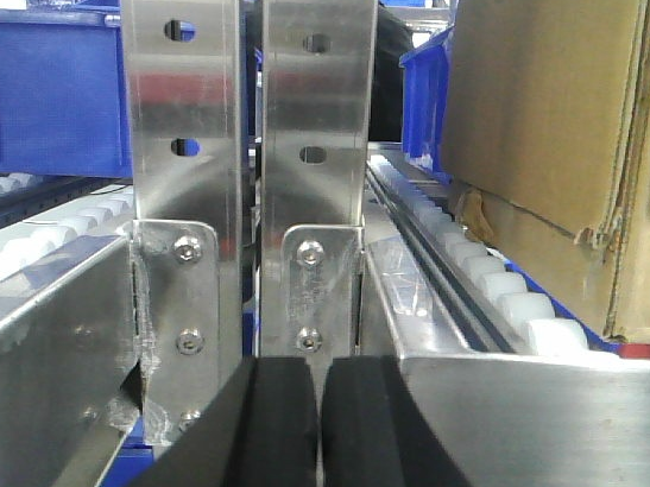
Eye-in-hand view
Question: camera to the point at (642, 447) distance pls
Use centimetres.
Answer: Roughly 17.6 cm.

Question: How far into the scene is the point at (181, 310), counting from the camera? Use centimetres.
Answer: 28.7 cm or so.

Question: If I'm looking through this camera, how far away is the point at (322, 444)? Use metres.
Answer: Around 0.090 m.

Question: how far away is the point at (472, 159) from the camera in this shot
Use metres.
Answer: Approximately 0.480 m.

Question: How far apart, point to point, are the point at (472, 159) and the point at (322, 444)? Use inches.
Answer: 16.5 in or so.

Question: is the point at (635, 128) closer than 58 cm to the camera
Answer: yes

